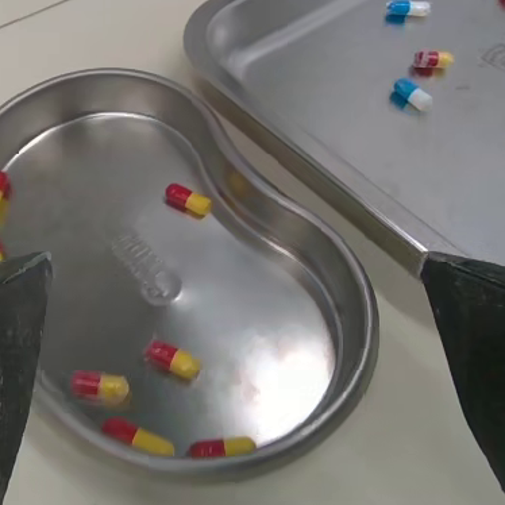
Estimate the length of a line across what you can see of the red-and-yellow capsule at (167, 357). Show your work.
Physical size: about 1.9 cm
Edges: (147, 348), (199, 371)
Size in pixels = sqrt((199 - 147)^2 + (371 - 348)^2) = 57 px
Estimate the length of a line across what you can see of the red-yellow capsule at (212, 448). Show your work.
Physical size: about 2.0 cm
Edges: (187, 451), (256, 444)
Size in pixels = sqrt((256 - 187)^2 + (451 - 444)^2) = 69 px
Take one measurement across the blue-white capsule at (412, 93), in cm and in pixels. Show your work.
Physical size: about 2.0 cm
Edges: (396, 81), (430, 107)
Size in pixels = sqrt((430 - 396)^2 + (107 - 81)^2) = 43 px
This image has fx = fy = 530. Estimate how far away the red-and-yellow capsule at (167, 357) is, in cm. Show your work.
Distance from the camera = focal length * physical size / size in pixels = 530 * 1.9 / 57 = 17.7 cm
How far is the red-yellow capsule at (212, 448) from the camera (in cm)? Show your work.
Distance from the camera = focal length * physical size / size in pixels = 530 * 2.0 / 69 = 15.4 cm
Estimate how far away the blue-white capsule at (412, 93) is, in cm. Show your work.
Distance from the camera = focal length * physical size / size in pixels = 530 * 2.0 / 43 = 24.7 cm
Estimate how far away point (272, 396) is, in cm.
16.4
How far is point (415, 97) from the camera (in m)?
0.25
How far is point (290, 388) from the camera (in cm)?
16.6
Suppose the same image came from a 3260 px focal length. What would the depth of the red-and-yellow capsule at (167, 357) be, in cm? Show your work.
Distance from the camera = focal length * physical size / size in pixels = 3260 * 1.9 / 57 = 108.7 cm
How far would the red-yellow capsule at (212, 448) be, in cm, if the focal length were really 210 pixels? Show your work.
Distance from the camera = focal length * physical size / size in pixels = 210 * 2.0 / 69 = 6.1 cm
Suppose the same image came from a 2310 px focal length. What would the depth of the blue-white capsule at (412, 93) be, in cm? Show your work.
Distance from the camera = focal length * physical size / size in pixels = 2310 * 2.0 / 43 = 107.4 cm
